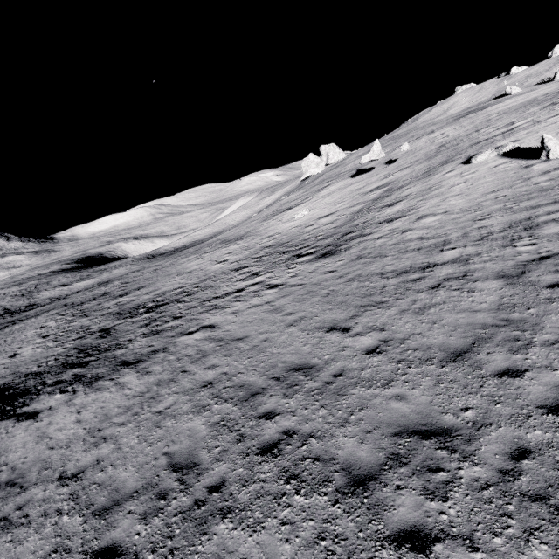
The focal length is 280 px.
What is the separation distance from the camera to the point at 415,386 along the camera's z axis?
22.3ft

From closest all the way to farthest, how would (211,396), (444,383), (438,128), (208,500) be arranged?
(208,500) < (444,383) < (211,396) < (438,128)

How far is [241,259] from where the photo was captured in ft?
87.8

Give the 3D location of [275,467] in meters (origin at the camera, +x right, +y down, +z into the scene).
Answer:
(-0.09, 4.09, 6.07)

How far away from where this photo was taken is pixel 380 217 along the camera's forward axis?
2103cm

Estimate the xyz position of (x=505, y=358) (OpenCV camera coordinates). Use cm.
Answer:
(534, 187, 661)

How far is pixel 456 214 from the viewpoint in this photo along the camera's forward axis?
15977 mm

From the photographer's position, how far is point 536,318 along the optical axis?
7395 millimetres

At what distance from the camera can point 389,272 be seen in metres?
13.0

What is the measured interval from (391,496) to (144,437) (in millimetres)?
7119

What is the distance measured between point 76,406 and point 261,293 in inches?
396

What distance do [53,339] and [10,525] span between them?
1997cm

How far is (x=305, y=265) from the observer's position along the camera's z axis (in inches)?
729

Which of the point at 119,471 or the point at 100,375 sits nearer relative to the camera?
the point at 119,471

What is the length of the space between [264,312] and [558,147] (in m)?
19.3

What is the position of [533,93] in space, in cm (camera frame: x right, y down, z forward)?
(3336, -2440, 3675)

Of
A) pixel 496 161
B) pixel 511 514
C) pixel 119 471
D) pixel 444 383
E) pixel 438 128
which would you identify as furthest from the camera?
pixel 438 128

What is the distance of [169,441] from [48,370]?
1358 cm

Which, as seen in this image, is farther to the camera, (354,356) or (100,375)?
(100,375)

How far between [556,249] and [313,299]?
911cm

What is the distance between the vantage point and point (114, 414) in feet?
33.3

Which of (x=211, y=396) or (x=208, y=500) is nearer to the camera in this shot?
(x=208, y=500)

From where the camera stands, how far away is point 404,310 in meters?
9.94
